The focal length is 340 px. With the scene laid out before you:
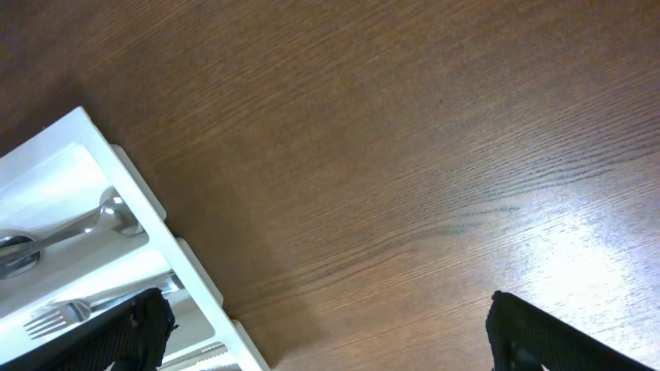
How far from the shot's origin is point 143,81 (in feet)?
0.980

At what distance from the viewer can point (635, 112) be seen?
0.254 meters

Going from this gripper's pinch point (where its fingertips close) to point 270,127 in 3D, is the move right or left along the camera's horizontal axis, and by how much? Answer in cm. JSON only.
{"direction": "left", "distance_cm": 4.9}

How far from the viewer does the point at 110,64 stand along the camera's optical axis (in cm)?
29.8

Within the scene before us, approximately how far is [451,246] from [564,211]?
0.319 ft

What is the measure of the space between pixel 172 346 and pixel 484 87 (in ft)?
1.186

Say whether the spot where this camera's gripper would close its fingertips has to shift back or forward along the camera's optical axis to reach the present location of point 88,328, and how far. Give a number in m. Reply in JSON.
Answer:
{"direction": "back", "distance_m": 0.027}

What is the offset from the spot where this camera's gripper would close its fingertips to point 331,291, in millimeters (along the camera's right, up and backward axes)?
(5, -71, -236)

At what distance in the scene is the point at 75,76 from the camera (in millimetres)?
306

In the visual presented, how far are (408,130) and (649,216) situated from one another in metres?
0.209

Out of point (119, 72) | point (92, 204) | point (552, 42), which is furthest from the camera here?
point (92, 204)

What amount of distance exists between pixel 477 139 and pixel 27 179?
15.63 inches

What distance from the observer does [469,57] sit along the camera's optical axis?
0.850 ft

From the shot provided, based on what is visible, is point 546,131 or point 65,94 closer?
point 546,131

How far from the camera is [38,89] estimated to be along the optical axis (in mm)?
315

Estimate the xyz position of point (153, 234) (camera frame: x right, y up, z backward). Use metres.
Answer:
(-0.148, -0.043, -0.283)

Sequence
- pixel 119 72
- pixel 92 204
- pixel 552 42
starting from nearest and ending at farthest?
1. pixel 552 42
2. pixel 119 72
3. pixel 92 204

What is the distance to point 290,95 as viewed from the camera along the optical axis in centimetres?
28.5

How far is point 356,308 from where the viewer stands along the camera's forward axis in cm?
33.3

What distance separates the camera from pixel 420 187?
0.292m

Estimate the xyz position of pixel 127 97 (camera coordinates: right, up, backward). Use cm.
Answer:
(-18.3, 8.0, -30.5)

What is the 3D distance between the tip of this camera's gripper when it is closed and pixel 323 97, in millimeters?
216

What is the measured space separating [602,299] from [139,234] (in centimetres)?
42.4

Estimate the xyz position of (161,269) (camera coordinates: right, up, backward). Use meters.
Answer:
(-0.164, -0.085, -0.330)

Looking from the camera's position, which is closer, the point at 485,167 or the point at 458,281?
the point at 485,167
